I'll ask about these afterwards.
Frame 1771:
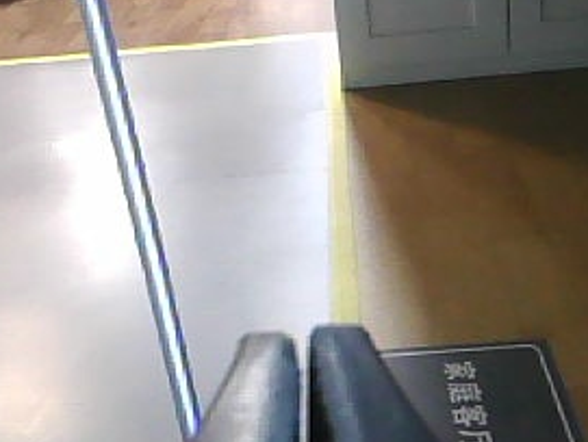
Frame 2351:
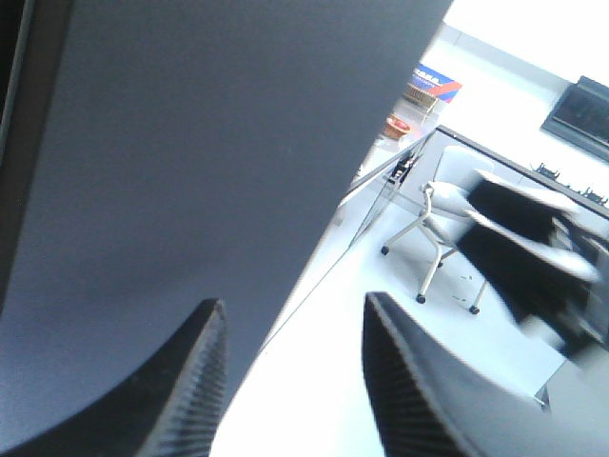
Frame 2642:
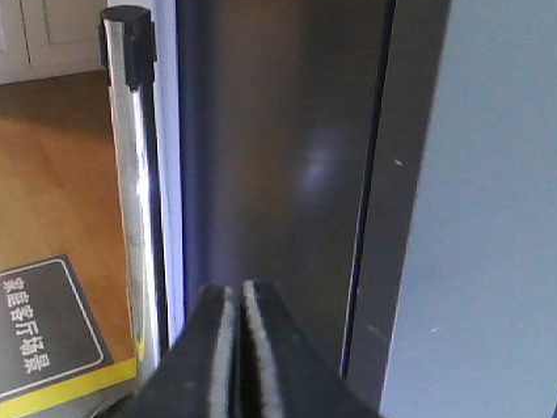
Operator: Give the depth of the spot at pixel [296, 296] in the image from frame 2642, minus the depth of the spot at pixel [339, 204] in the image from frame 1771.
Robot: -144 centimeters
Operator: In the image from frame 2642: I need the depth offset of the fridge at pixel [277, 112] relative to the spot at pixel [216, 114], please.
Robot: -18 centimeters
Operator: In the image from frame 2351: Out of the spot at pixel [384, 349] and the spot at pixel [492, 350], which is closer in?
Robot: the spot at pixel [384, 349]
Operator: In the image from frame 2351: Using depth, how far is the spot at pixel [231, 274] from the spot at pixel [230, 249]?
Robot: 5 centimeters
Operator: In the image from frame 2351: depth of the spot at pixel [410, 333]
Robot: 9 centimeters
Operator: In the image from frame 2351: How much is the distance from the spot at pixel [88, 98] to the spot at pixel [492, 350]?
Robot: 273 centimeters
